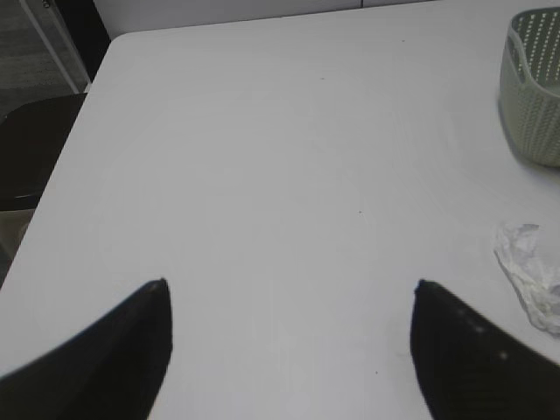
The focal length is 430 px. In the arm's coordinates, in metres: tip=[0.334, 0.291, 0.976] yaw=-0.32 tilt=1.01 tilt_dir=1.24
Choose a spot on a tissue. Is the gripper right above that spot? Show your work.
Tissue: pixel (534, 277)
Where the gripper would land: below the picture
Offset right in the picture ≈ 0.208 m
Offset up in the picture ≈ 0.120 m
Picture right, in the arm's axes = (cos(yaw), sin(yaw)) = (cos(-0.32), sin(-0.32)) = (0.949, -0.315)
Picture up, in the arm's axes = (-sin(yaw), cos(yaw)) = (0.315, 0.949)
Move = offset right × picture right + offset up × picture up = 0.208 × (0.949, -0.315) + 0.120 × (0.315, 0.949) = (0.235, 0.048) m
New position = tip + move = (0.334, 0.291) + (0.235, 0.048) = (0.569, 0.339) m
Distance to move = √(0.235² + 0.048²) = 0.240 m
Lined up (within 0.02 m)? 0.240 ≥ 0.02, so no
